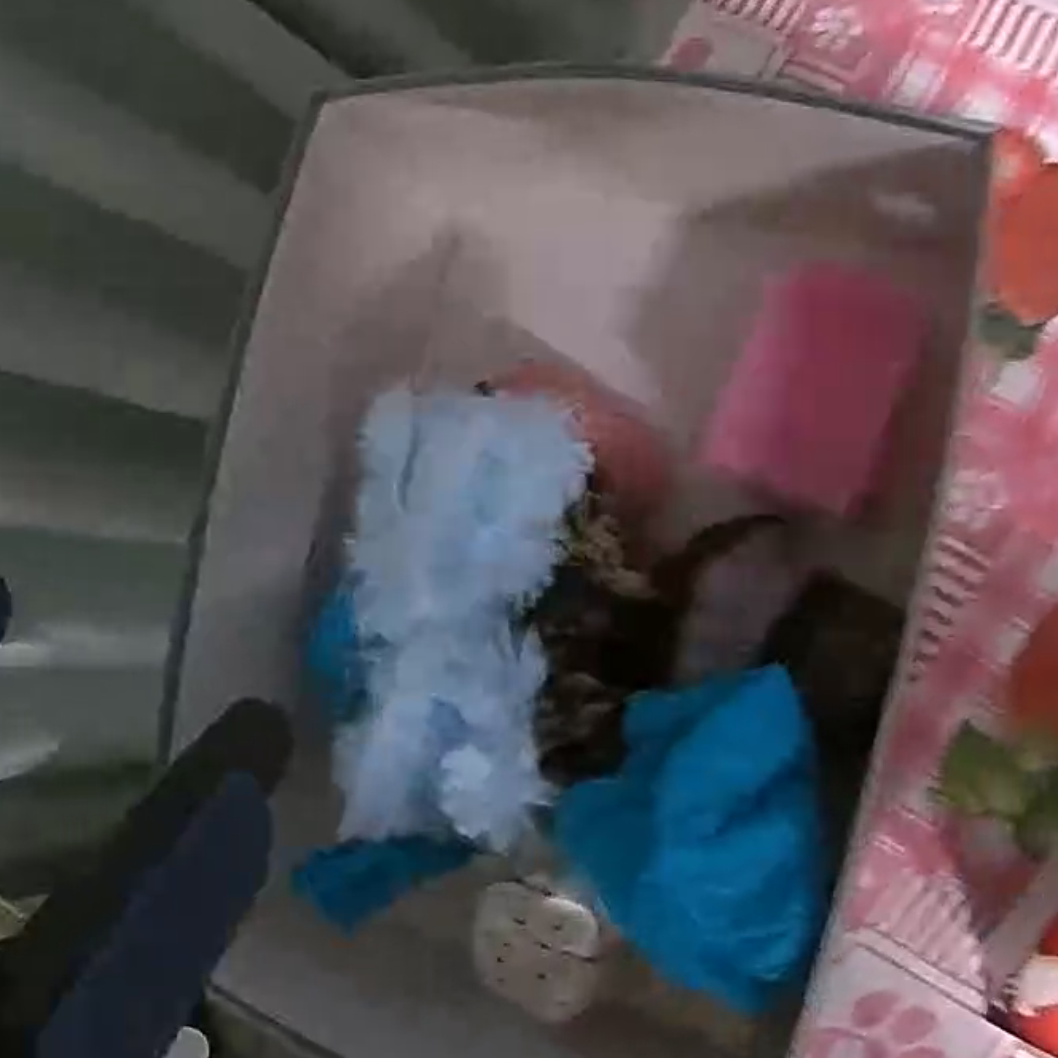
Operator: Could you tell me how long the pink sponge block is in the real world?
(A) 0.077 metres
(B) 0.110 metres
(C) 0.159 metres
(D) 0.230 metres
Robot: A
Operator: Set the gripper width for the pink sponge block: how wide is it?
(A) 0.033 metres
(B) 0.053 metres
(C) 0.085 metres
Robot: B
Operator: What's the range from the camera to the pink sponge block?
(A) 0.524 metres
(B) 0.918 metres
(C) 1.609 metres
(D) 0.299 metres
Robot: D
